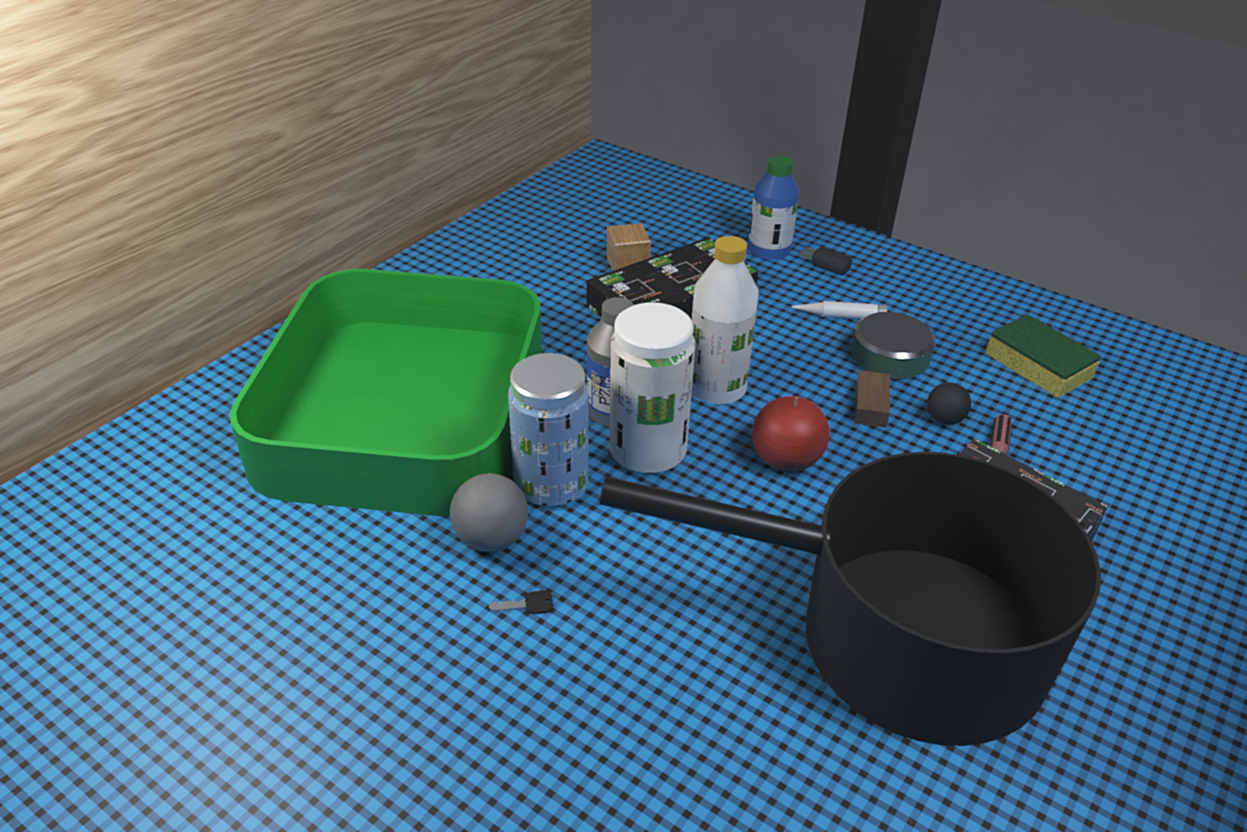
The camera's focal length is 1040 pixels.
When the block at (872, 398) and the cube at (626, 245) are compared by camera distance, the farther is the cube.
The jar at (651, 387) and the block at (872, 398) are 26.5 cm apart.
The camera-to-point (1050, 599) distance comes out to 82.4 cm.
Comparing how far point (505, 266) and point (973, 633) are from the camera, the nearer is point (973, 633).
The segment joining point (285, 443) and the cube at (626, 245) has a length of 49.3 cm.
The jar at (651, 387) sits 90.9 cm from the camera.
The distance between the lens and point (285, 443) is 90.0 cm.
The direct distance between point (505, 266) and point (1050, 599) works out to 72.7 cm.
